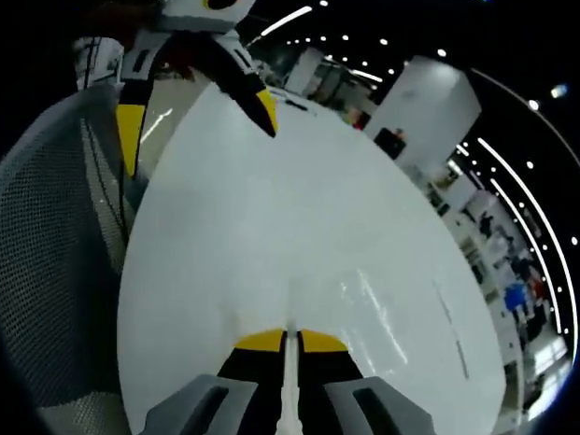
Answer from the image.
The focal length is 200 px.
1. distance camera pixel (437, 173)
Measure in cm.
approx. 187.1 cm
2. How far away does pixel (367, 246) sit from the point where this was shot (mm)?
approx. 336 mm
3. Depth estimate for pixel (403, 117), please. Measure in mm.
approx. 2133 mm
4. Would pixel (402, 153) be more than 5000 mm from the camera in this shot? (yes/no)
no
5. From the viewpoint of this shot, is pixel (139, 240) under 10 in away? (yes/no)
yes
